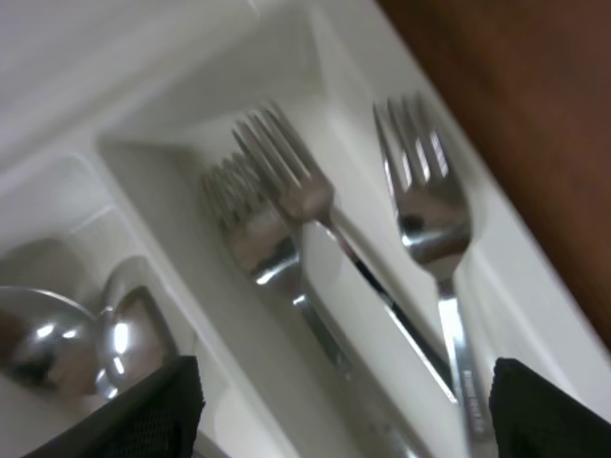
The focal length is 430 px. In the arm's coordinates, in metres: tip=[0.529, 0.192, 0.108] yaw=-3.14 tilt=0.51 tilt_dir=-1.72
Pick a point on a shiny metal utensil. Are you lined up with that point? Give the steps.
Shiny metal utensil: at (427, 190)
Spot straight below the gripper: (322, 311)
Gap right in the image ≈ 0.036 m
Gap up in the image ≈ 0.051 m
Image right, in the arm's axes = (cos(yaw), sin(yaw)) = (cos(-3.14), sin(-3.14)) = (-1.000, -0.002)
Image up, in the arm's axes = (-sin(yaw), cos(yaw)) = (0.002, -1.000)
Move = gap right × image right + gap up × image up = 0.036 × (-1.000, -0.002) + 0.051 × (0.002, -1.000) = (-0.036, -0.051) m
Goal = tip + move = (0.529, 0.192) + (-0.036, -0.051) = (0.493, 0.141) m
Length of the move = √((-0.036)² + (-0.051)²) = 0.062 m
Lined up (within 0.02 m)? 0.062 ≥ 0.02, so no
